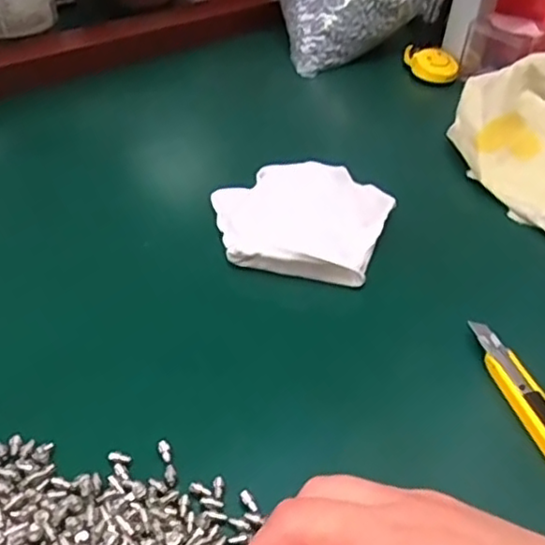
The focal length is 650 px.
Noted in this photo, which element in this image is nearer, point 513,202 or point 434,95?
point 513,202

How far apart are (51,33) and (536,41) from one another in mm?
448

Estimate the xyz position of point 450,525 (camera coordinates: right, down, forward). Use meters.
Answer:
(0.058, 0.083, 0.211)

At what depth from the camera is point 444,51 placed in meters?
0.64

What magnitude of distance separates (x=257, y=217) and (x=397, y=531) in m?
0.24

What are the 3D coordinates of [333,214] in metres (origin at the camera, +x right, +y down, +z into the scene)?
(0.039, -0.037, 0.416)

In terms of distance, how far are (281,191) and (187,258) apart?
79 millimetres

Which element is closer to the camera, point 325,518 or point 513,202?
point 325,518

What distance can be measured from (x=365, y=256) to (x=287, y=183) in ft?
0.26

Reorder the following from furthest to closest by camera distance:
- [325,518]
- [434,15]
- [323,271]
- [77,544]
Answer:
[434,15]
[323,271]
[77,544]
[325,518]

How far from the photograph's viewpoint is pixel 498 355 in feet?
1.14

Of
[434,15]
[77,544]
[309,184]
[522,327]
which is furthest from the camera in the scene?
[434,15]

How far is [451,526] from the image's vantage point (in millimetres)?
211

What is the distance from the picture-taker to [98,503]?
27.2 centimetres

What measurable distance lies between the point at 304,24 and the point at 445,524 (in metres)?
0.52

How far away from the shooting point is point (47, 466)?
28.2 cm

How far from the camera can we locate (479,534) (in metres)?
0.21

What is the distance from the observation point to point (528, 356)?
51.2cm

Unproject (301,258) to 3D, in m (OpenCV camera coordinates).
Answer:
(0.017, -0.008, 0.383)

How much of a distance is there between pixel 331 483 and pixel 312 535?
26mm

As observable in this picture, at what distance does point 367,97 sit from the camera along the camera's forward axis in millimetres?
666

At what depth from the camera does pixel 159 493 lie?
27.8 centimetres

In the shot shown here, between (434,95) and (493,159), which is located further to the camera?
(434,95)
